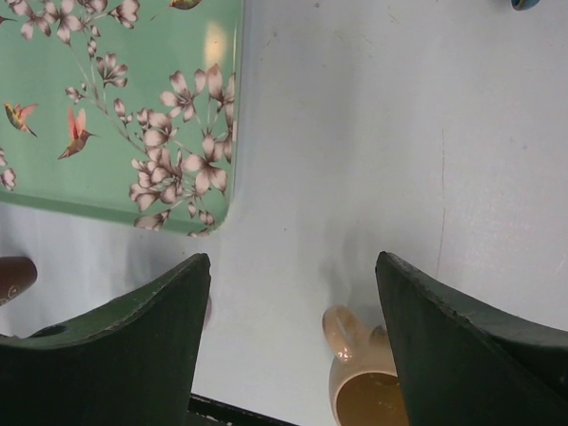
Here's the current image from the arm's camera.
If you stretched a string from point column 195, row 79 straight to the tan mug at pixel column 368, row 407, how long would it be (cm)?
Around 36.7cm, point to point.
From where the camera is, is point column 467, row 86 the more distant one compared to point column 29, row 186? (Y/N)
N
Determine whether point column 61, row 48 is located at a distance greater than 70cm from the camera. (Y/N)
N
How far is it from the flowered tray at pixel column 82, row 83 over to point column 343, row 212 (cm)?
My estimate is 32.9cm.
